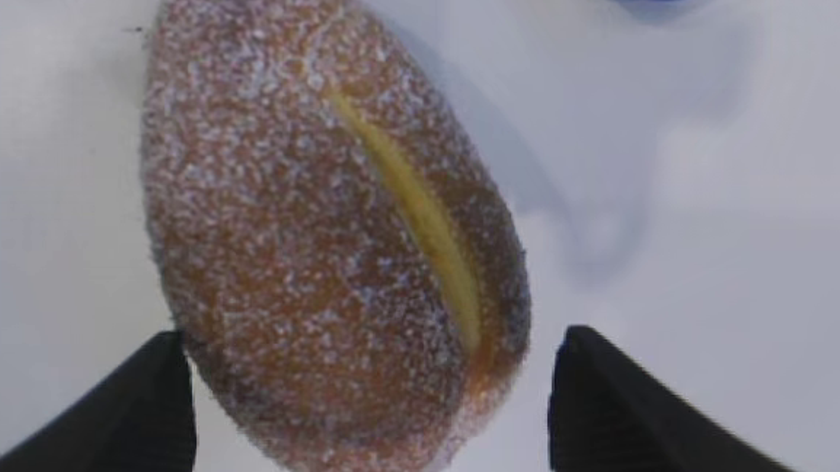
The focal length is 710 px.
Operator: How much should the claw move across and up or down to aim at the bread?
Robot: Move 0.6cm to the left and 2.5cm up to align with the bread.
